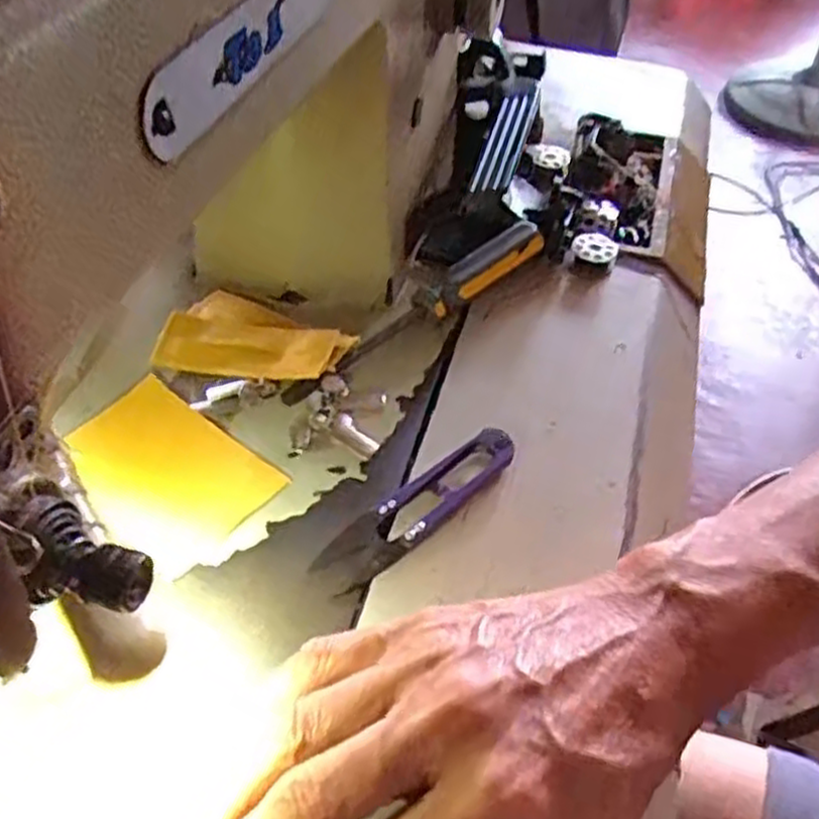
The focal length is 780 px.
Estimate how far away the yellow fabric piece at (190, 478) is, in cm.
32.4
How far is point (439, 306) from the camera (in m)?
0.380
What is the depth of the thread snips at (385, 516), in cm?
31.8
